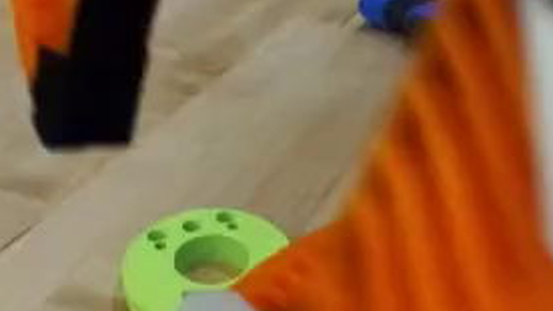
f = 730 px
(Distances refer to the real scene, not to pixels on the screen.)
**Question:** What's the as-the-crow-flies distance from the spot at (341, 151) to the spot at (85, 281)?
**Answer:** 19.1 centimetres

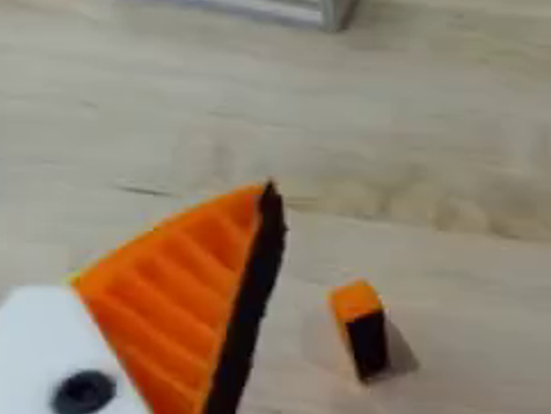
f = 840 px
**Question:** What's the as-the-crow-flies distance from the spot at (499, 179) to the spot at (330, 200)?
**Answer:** 10.6 centimetres

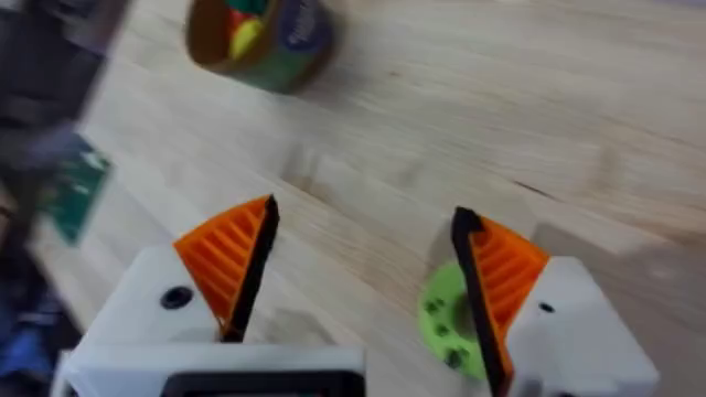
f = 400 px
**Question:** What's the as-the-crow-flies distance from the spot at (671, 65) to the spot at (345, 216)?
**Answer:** 27.8 centimetres

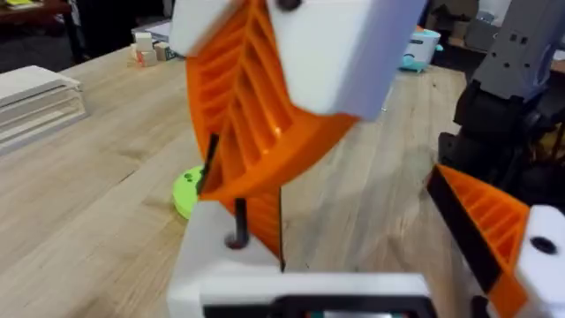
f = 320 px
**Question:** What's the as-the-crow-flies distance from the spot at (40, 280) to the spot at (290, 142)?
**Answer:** 30.2 centimetres

